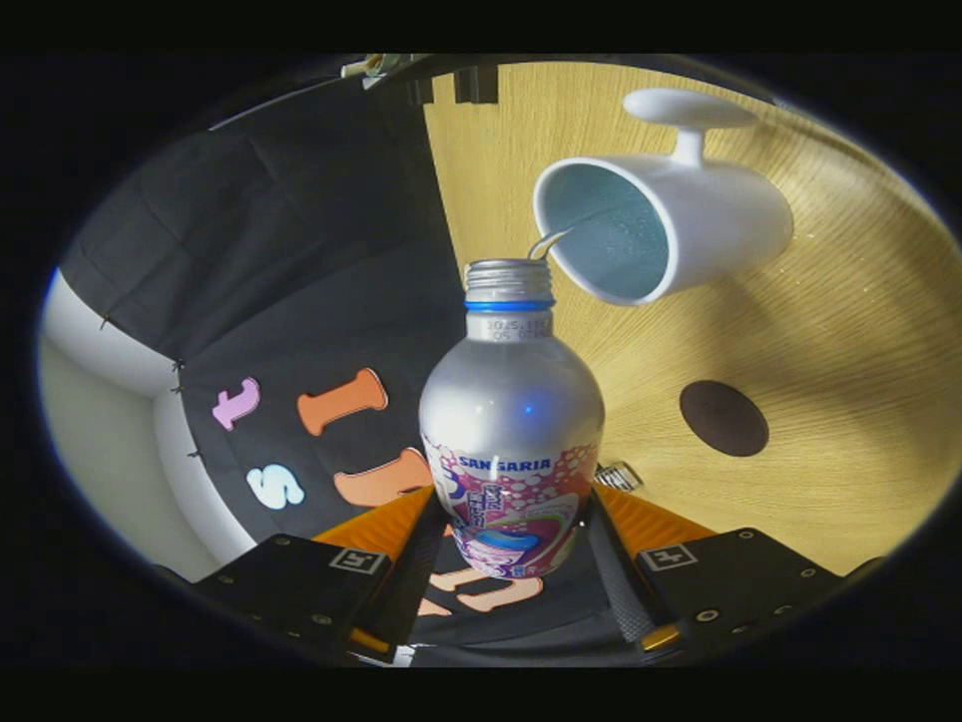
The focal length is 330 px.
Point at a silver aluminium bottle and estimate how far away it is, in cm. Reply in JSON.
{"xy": [510, 402], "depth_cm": 9.0}
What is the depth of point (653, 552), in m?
0.071
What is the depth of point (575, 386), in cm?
9.7
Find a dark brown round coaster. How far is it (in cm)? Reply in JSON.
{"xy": [719, 412], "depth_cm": 20.4}
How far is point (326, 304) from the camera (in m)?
0.657
